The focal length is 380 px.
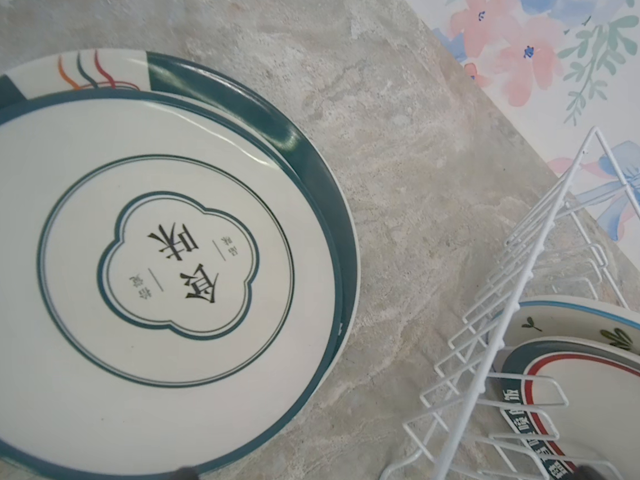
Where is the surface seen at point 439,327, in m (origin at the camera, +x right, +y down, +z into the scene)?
(0.102, 0.069, 0.301)

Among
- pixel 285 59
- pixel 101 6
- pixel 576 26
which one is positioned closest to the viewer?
pixel 101 6

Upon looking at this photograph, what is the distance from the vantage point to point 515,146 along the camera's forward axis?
1.482 feet

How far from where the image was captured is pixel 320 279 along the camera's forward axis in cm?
23.7

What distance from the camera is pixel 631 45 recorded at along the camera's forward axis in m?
0.367

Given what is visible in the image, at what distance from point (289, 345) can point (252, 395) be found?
0.104 ft

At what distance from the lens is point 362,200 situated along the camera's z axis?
0.305 metres

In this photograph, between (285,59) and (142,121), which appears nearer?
(142,121)

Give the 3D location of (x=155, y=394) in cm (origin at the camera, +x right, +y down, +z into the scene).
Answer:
(-7.2, 6.6, 18.2)

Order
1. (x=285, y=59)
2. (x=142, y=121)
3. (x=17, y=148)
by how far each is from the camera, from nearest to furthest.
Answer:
1. (x=17, y=148)
2. (x=142, y=121)
3. (x=285, y=59)

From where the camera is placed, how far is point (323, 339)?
0.716 feet

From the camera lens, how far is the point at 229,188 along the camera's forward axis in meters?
0.239

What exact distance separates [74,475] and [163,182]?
13.0cm

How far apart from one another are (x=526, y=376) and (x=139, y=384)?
0.722ft

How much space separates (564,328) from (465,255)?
15.9cm

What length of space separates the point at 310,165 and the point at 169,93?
0.086m

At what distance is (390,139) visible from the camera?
0.342 m

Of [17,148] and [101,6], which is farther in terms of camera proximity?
[101,6]

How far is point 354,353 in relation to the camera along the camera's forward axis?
0.257 metres

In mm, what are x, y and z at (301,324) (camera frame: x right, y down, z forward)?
(-9, 47, 222)

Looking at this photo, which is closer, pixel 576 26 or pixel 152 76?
pixel 152 76

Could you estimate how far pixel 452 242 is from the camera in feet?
1.121

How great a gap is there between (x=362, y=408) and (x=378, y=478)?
43mm
